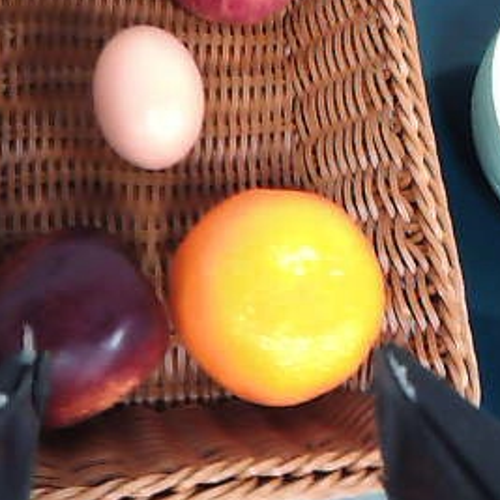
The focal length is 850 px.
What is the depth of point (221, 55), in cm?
38.0
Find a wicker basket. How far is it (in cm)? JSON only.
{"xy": [0, 160], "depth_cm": 33.7}
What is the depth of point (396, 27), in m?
0.344
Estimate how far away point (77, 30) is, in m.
0.364
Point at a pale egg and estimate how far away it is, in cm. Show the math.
Location: (147, 85)
Opposite edges: (147, 27), (147, 167)
Span in the image = 167 − 27 = 140 px
True span ≈ 5.6 cm
Distance = focal length × true span ÷ span in the image = 850 × 5.6 ÷ 140 = 34.0 cm
